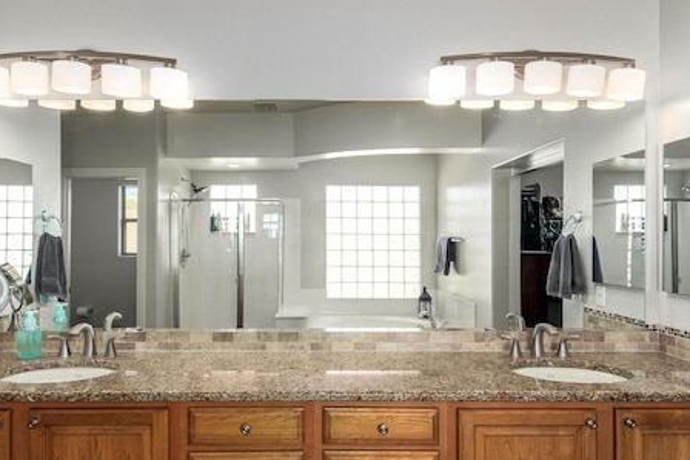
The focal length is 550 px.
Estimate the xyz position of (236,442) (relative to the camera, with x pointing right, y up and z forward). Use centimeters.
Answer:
(-36, -71, 181)

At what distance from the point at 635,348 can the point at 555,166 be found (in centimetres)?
87

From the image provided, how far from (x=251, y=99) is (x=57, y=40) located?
0.87 metres

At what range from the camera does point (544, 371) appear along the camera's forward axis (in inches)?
90.3

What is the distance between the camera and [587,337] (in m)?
2.48

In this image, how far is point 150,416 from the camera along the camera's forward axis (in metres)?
1.78

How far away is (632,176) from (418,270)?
1.01m

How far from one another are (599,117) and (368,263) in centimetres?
119

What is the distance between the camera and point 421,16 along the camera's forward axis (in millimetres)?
2422

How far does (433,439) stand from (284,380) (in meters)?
0.54

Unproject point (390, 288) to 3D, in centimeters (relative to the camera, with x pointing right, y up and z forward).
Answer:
(20, -26, 245)

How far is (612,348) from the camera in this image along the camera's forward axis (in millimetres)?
2479

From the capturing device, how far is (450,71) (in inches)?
91.8

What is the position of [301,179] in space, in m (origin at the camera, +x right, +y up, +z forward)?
(-0.20, 0.23, 2.46)

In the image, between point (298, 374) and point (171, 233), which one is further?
point (171, 233)

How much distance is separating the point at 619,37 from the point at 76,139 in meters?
2.41

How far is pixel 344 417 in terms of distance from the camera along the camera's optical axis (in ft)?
6.03

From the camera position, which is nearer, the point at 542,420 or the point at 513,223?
the point at 542,420

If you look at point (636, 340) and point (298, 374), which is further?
point (636, 340)

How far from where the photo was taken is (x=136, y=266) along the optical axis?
237 cm

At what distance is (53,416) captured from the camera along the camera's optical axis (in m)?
1.75
